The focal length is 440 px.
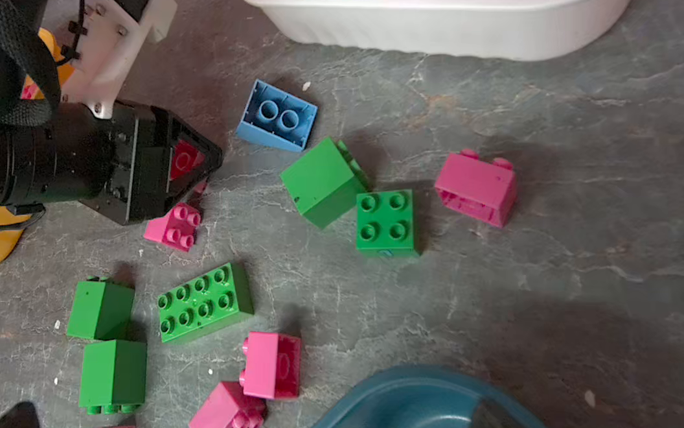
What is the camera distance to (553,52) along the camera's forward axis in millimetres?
258

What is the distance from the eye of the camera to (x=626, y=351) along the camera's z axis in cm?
22.7

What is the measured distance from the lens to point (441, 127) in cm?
28.2

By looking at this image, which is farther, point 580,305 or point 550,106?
point 550,106

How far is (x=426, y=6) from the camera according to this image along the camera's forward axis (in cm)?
23.0

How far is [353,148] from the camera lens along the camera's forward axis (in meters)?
0.298

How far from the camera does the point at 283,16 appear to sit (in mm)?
290

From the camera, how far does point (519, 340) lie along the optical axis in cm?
24.0

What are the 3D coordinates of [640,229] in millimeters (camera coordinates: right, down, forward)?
(133, 5, 238)

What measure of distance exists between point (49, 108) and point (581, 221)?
0.864 feet

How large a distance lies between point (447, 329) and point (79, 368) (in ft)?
0.917

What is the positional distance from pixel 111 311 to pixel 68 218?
13.4 centimetres

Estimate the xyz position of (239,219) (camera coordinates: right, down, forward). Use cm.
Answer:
(-7.6, 0.3, 31.3)

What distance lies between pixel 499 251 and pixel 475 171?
0.144 ft

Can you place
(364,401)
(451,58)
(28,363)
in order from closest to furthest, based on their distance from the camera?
1. (364,401)
2. (451,58)
3. (28,363)

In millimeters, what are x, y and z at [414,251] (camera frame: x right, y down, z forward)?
(36, 18, 255)

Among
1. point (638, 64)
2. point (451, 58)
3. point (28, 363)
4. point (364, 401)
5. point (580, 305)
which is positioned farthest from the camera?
point (28, 363)

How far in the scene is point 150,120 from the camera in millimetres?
234

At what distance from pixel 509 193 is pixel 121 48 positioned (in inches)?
8.99

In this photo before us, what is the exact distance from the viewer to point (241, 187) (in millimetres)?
320

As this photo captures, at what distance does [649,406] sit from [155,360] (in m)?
0.272

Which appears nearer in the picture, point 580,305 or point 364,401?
point 364,401

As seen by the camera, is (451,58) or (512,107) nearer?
(512,107)
